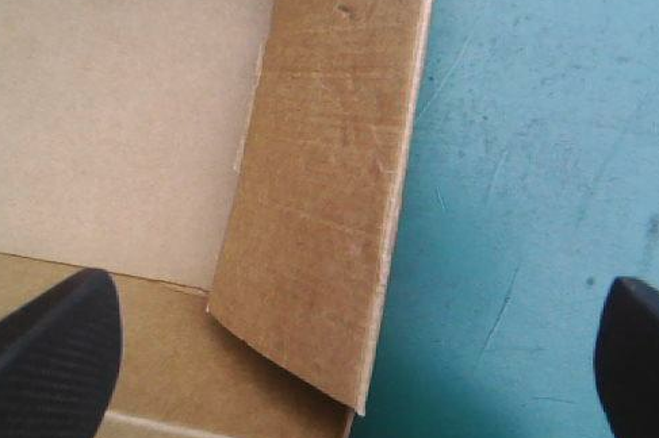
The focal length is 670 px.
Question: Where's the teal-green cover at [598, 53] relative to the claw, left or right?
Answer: I'm going with right.

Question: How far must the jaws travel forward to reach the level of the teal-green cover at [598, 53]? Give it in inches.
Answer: The teal-green cover at [598, 53]: 7.8 inches.

